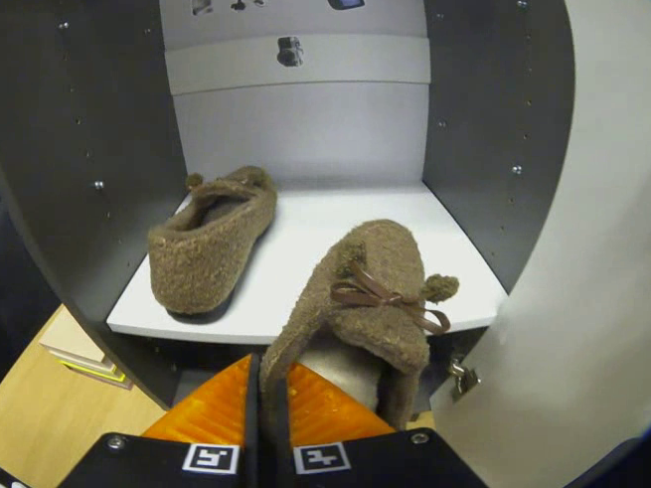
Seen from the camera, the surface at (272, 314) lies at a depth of 239 mm.
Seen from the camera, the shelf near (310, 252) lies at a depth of 305 mm.
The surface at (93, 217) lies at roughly 214 mm from the camera.
